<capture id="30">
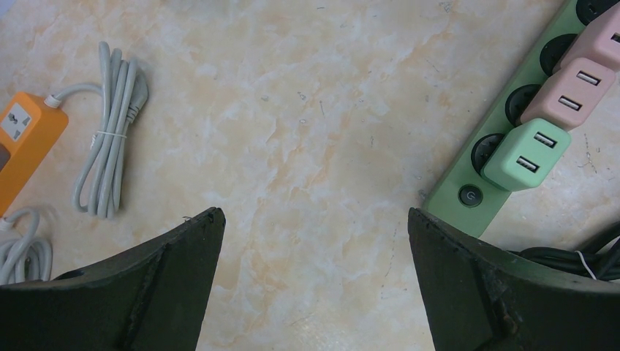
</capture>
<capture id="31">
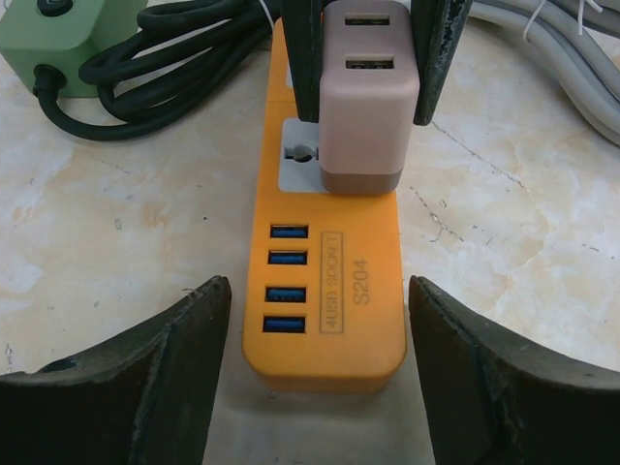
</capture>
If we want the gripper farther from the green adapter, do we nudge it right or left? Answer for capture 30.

Left

